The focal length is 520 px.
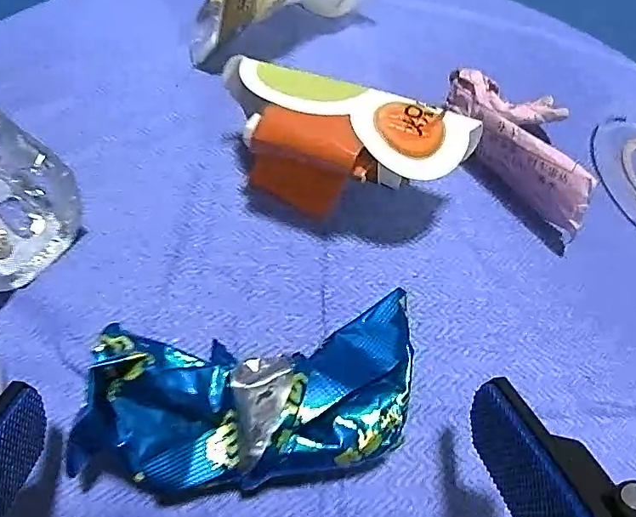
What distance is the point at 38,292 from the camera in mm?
141

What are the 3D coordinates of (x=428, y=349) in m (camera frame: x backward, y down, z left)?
(-0.149, 0.026, -0.032)

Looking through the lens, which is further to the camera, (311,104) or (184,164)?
(184,164)

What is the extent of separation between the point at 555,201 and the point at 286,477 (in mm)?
123

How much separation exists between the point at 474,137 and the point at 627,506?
0.379 ft

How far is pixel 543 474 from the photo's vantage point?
3.25 inches

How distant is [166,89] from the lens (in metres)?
0.198

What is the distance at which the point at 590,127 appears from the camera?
22.0 cm

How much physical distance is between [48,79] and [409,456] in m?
0.201

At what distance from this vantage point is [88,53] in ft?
0.681

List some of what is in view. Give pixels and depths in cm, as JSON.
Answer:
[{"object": "blue cloth", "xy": [558, 347], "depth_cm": 15.4}, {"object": "crumpled blue foil wrapper", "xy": [252, 402], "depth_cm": 10.5}, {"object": "pink wrapper", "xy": [519, 156], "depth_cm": 16.9}]

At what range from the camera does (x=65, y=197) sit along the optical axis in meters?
0.143

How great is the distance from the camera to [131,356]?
0.360 ft

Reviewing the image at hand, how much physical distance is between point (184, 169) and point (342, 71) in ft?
0.282

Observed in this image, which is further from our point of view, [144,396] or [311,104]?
[311,104]

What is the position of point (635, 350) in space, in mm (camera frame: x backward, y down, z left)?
(-156, 32, -111)

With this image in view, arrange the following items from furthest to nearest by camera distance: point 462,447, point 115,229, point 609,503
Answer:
point 115,229 → point 462,447 → point 609,503

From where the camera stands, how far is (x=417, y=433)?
134mm
